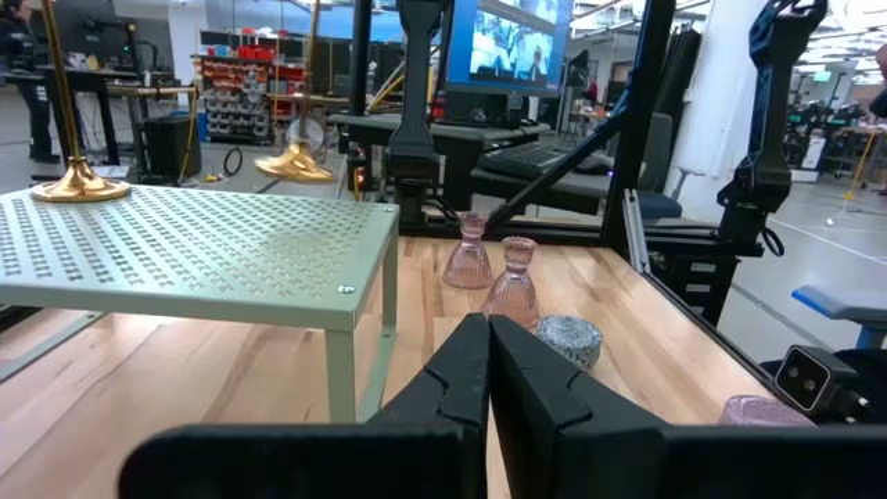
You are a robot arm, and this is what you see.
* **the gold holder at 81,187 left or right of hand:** Left.
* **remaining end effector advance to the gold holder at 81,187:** 267mm.
